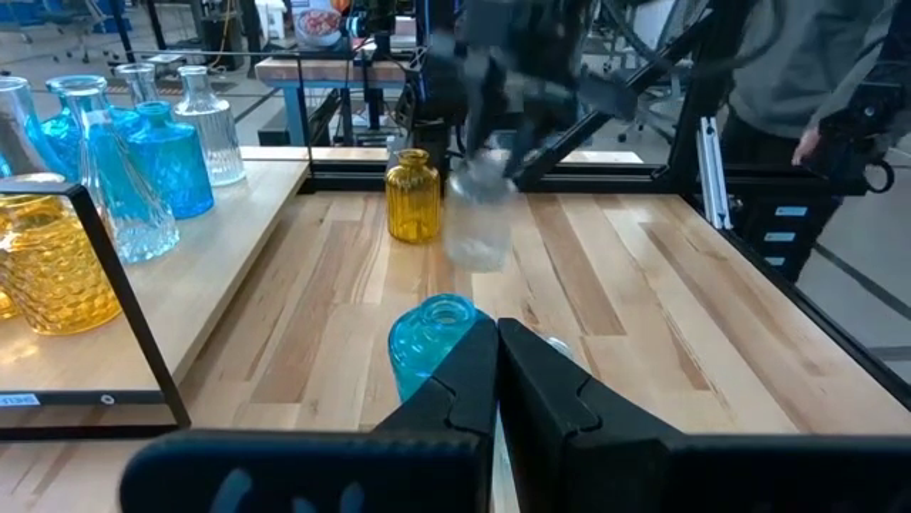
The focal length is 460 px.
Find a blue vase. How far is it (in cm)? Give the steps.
Position in the image: (165, 148)
Edges: (142, 102), (202, 213)
Size in pixels = sqrt((202 - 142)^2 + (213 - 102)^2) = 126 px
Actual size: about 12.1 cm
Distance = focal length * actual size / size in pixels = 460 * 12.1 / 126 = 44.2 cm
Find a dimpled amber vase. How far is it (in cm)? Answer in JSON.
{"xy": [54, 284], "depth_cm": 31.0}
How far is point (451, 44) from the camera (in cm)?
37.7
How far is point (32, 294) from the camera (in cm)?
30.8
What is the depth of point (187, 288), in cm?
37.4
